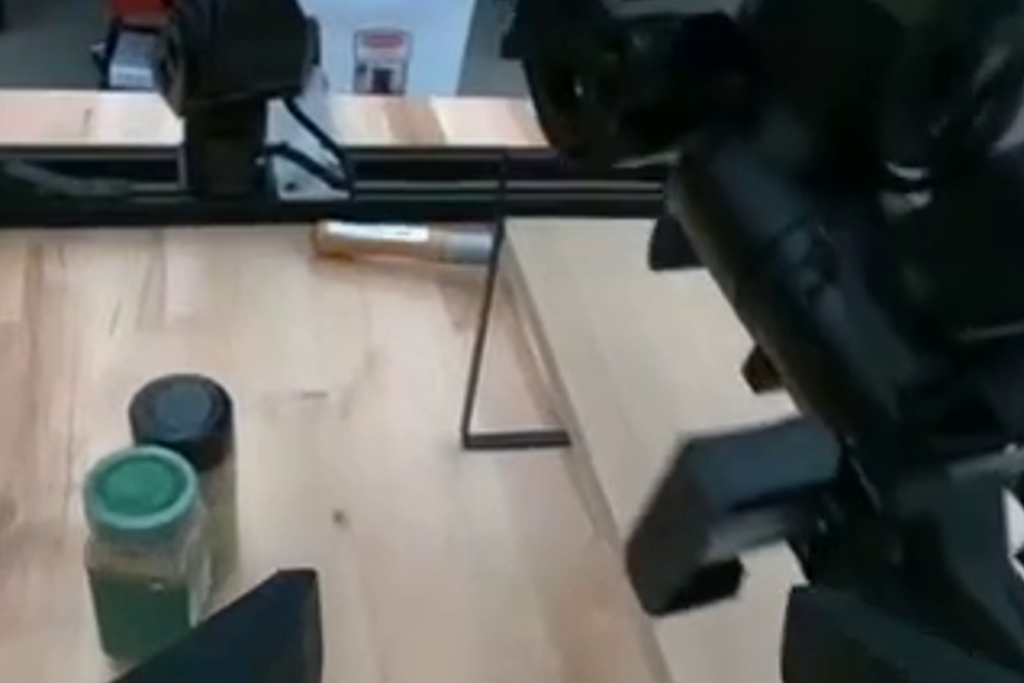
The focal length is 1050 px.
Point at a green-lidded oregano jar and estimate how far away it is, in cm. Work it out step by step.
Pixel: (146, 507)
Opposite edges: (90, 560), (208, 548)
Size in pixels = √((208 − 90)² + (560 − 548)²) = 119 px
Real size ≈ 4.7 cm
Distance = focal length × real size ÷ size in pixels = 1050 × 4.7 ÷ 119 = 41.5 cm
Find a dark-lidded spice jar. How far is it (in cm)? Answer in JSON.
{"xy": [181, 407], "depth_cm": 45.0}
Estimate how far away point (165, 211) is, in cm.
71.2
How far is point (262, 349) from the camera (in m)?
0.64
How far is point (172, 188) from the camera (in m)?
0.72
